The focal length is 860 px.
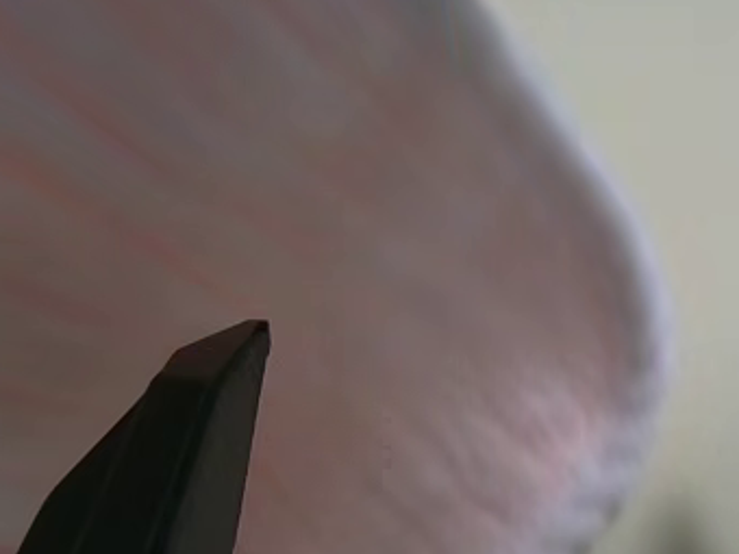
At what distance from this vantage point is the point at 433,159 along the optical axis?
0.21m

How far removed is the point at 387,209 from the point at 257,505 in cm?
7.4

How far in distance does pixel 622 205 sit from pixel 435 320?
1.81 inches

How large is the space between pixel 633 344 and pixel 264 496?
78 millimetres

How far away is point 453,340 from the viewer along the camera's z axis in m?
0.17

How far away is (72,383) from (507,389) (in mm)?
108

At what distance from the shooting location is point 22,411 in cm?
21.0

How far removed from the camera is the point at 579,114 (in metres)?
0.20

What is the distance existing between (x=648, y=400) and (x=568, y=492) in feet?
0.07

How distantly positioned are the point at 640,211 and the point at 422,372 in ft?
0.18

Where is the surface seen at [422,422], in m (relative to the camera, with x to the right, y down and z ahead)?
(0.011, 0.029, 0.167)

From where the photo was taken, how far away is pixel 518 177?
0.19 meters

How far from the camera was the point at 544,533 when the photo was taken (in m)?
0.15

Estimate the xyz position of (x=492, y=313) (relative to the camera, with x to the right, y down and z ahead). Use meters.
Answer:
(0.025, 0.008, 0.175)

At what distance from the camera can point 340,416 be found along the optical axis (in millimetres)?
175

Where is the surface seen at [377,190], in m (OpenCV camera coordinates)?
(0.002, -0.021, 0.208)

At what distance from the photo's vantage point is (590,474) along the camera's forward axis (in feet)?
0.48

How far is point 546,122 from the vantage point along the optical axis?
0.656ft
